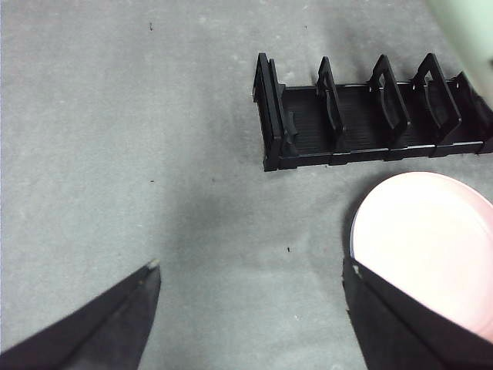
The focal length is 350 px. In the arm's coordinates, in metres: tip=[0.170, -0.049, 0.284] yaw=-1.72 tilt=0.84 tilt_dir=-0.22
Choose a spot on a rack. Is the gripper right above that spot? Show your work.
Rack: at (384, 119)
Spot straight below the gripper: (232, 334)
Offset right in the picture ≈ 0.188 m
Offset up in the picture ≈ 0.255 m
Picture right, in the arm's axes = (cos(yaw), sin(yaw)) = (cos(-1.72), sin(-1.72)) = (-0.149, -0.989)
Picture up, in the arm's axes = (-sin(yaw), cos(yaw)) = (0.989, -0.149)
Move = offset right × picture right + offset up × picture up = 0.188 × (-0.149, -0.989) + 0.255 × (0.989, -0.149) = (0.224, -0.224) m
New position = tip + move = (0.170, -0.049) + (0.224, -0.224) = (0.394, -0.273) m
Distance to move = √(0.224² + (-0.224)²) = 0.317 m
Lined up (within 0.02 m)? 0.317 ≥ 0.02, so no
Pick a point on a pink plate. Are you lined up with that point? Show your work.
Pink plate: at (421, 233)
Spot straight below the gripper: (232, 334)
Offset right in the picture ≈ 0.224 m
Offset up in the picture ≈ 0.113 m
Picture right, in the arm's axes = (cos(yaw), sin(yaw)) = (cos(-1.72), sin(-1.72)) = (-0.149, -0.989)
Picture up, in the arm's axes = (-sin(yaw), cos(yaw)) = (0.989, -0.149)
Move = offset right × picture right + offset up × picture up = 0.224 × (-0.149, -0.989) + 0.113 × (0.989, -0.149) = (0.078, -0.238) m
New position = tip + move = (0.170, -0.049) + (0.078, -0.238) = (0.248, -0.287) m
Distance to move = √(0.078² + (-0.238)²) = 0.250 m
Lined up (within 0.02 m)? 0.250 ≥ 0.02, so no
